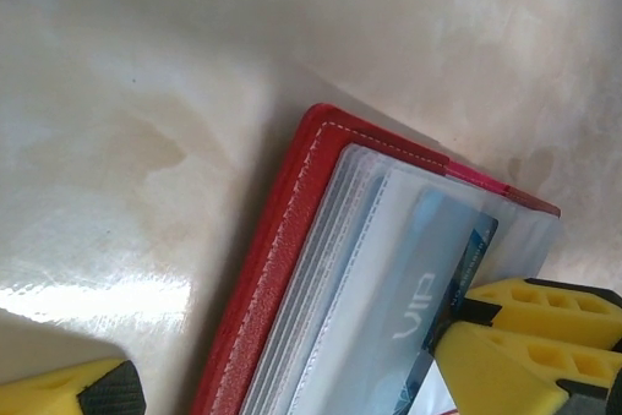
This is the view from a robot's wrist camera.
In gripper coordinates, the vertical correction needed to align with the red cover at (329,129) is 0.04 m up.
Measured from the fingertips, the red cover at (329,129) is 0.05 m away.
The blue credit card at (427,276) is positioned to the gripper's right.
